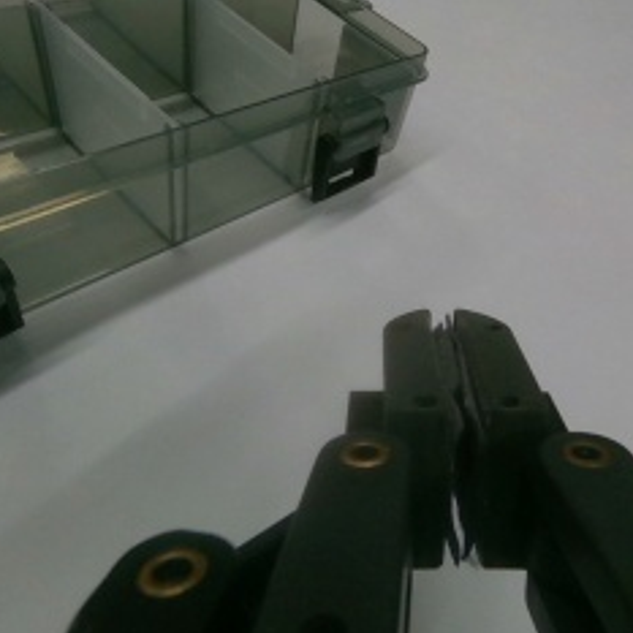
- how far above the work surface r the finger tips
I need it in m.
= 0.044
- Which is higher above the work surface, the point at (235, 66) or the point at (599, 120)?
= point at (235, 66)
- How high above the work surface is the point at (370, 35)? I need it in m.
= 0.034
